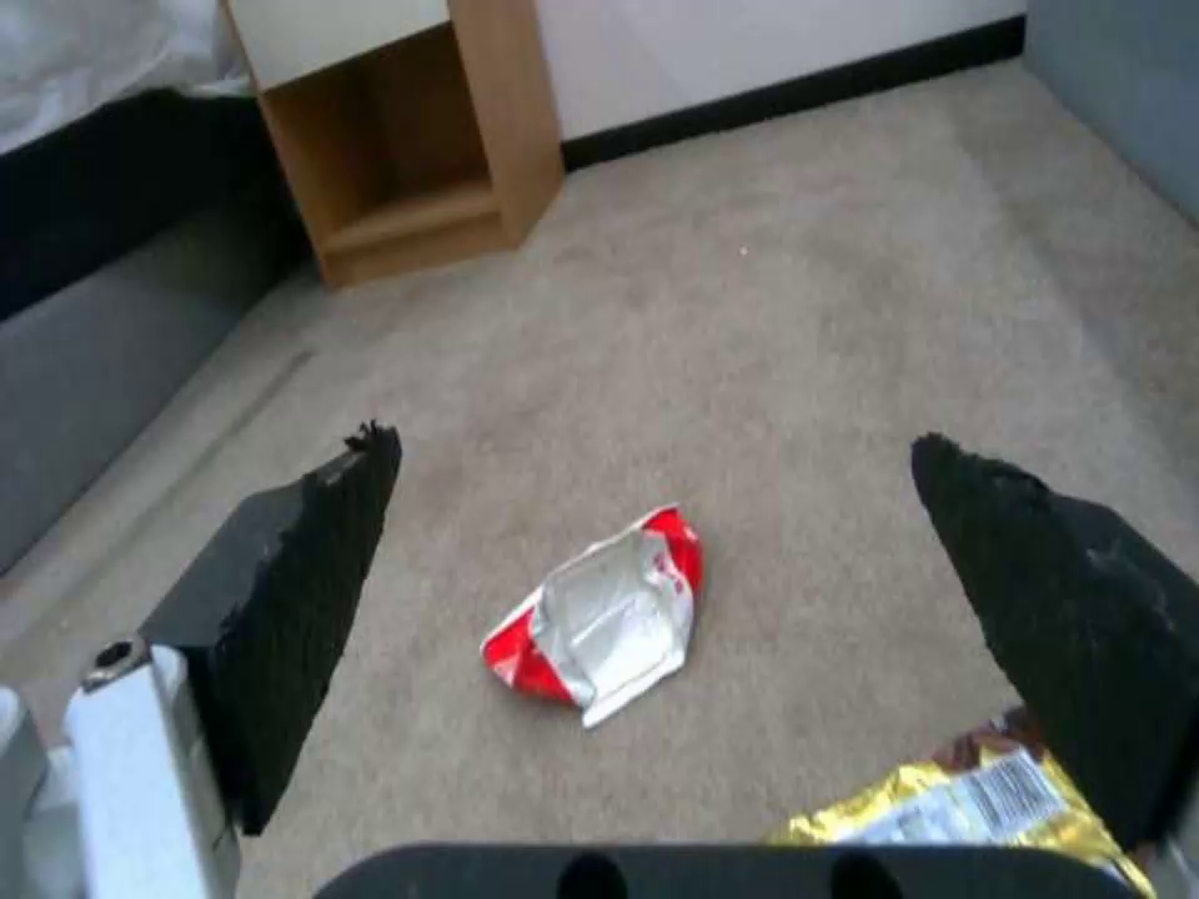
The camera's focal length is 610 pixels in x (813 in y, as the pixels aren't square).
Before I go further, how long is the red-and-white packet near column 600, row 619 in cm? No need to be exact. 14
Work out how far the gold-and-black wrapper near column 951, row 799 is from the camera's viewpoint. Measure in cm. No need to be exact. 28
Identify whichever of the red-and-white packet near column 600, row 619 and the wooden nightstand near column 400, row 151 lies farther from the camera. wooden nightstand
